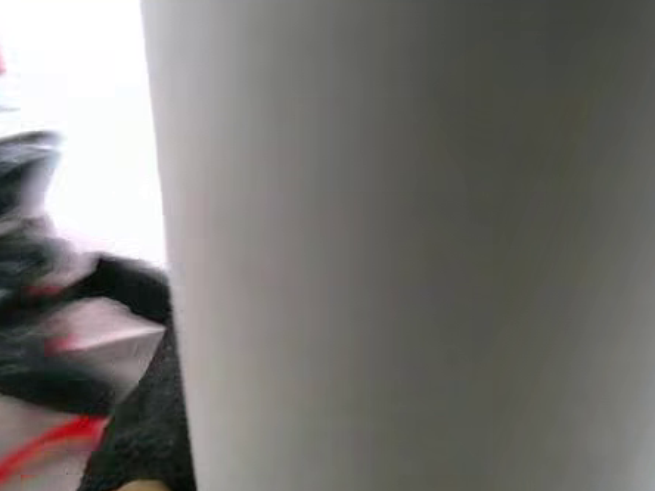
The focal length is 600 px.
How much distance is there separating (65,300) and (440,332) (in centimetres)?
25.5

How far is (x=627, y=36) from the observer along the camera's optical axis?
0.039 metres

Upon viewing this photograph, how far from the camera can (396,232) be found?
0.045m

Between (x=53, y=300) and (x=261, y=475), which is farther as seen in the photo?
(x=53, y=300)

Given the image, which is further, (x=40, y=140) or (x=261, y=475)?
(x=40, y=140)

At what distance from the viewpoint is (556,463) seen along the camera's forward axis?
0.178 ft

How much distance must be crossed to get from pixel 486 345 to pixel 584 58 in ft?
0.074

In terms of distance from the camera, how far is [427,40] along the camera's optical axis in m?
0.039

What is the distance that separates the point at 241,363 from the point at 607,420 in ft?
0.108

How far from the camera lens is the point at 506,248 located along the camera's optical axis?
45 mm

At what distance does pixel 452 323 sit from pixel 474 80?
0.019 meters

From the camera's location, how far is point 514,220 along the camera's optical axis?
4.4cm

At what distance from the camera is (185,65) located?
4.7 cm

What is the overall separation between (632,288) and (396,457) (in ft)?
0.080

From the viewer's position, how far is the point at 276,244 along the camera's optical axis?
0.048 meters

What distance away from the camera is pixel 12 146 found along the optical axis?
240 millimetres

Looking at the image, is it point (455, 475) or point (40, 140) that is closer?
point (455, 475)

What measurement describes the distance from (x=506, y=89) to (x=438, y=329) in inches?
0.75

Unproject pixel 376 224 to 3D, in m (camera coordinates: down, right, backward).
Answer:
(-0.002, 0.004, -0.045)

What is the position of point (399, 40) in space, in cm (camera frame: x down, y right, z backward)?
(-1.3, 0.5, -3.9)

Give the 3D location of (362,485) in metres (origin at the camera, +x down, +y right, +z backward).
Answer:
(0.022, 0.003, -0.055)
